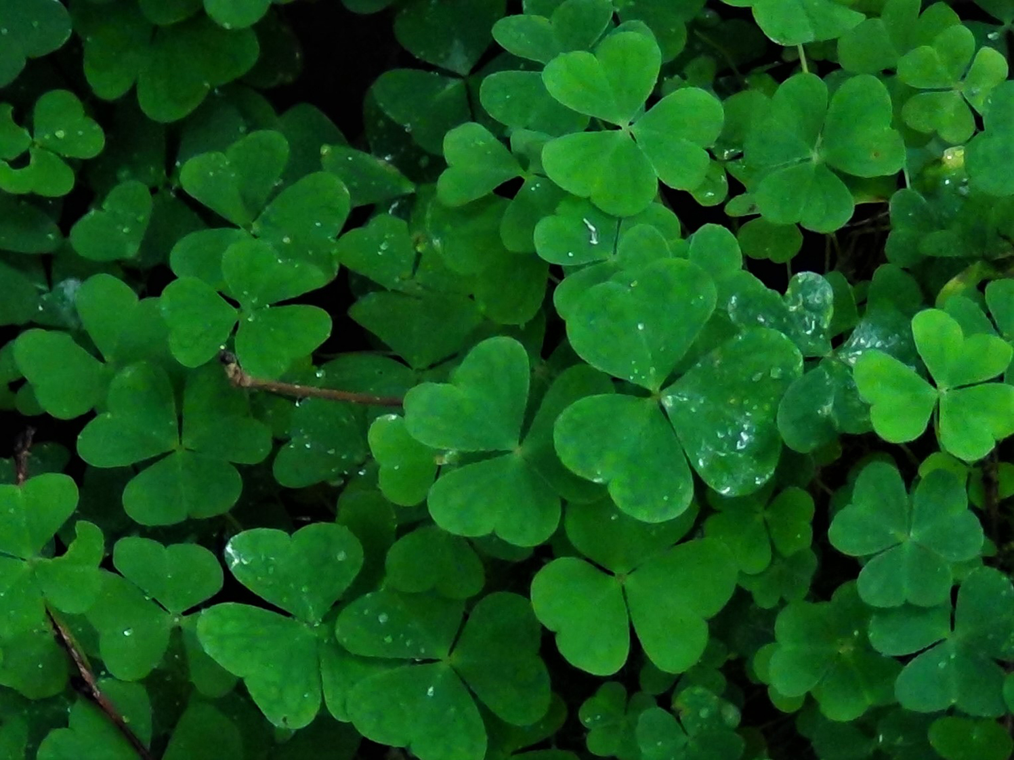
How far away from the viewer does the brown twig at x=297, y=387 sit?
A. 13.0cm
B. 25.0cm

B. 25.0cm

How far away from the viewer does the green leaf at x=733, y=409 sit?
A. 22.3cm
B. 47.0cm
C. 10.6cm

A. 22.3cm

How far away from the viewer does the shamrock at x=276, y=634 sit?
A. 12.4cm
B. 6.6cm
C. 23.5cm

C. 23.5cm

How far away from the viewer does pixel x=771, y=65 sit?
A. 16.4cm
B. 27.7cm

B. 27.7cm

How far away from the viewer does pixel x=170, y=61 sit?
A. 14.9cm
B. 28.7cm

B. 28.7cm

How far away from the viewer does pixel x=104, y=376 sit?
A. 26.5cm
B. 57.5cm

A. 26.5cm

